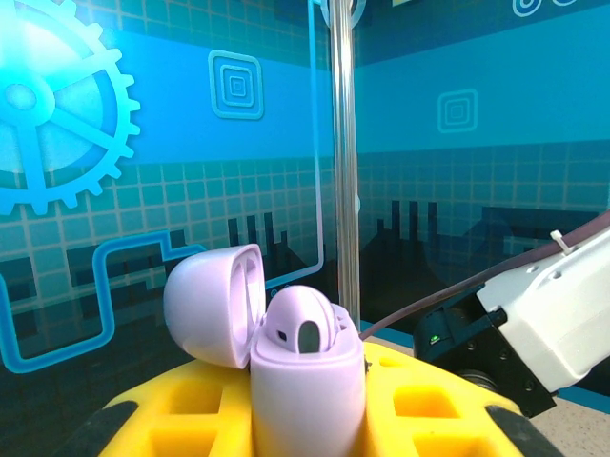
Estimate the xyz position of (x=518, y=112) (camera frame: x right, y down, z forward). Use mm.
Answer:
(362, -195, 622)

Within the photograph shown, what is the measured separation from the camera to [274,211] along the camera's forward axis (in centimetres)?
76.1

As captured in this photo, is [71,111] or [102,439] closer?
[102,439]

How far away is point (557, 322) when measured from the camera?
0.197 meters

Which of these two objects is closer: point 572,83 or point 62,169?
point 62,169

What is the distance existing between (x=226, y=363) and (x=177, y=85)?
618mm

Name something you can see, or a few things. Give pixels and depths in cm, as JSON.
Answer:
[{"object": "purple case", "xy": [305, 372], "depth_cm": 5.7}]

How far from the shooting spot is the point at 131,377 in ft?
1.883

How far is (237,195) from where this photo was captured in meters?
0.695

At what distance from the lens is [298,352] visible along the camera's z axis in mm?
62

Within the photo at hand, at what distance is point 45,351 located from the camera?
1.609 feet

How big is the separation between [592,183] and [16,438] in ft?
2.917

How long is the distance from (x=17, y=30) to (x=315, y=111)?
1.733 feet

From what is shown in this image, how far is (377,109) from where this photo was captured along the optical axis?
0.810 metres

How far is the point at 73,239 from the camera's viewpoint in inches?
19.94

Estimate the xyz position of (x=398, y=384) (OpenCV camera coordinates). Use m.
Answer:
(0.017, 0.029, 0.068)

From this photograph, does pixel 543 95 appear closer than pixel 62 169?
No

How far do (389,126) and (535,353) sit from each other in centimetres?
66.7
